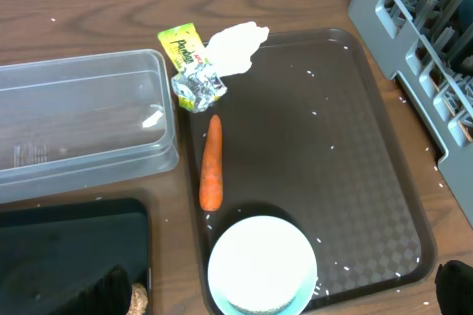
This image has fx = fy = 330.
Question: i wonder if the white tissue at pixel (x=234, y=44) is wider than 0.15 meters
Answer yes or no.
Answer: No

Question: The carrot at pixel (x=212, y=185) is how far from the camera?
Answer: Approx. 40.6 centimeters

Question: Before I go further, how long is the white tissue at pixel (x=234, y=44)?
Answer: Approx. 10.0 centimeters

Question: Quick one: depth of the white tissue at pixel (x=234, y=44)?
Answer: Approx. 49.1 centimeters

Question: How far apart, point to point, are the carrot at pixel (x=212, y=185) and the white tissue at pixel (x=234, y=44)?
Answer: Approx. 22.5 centimeters

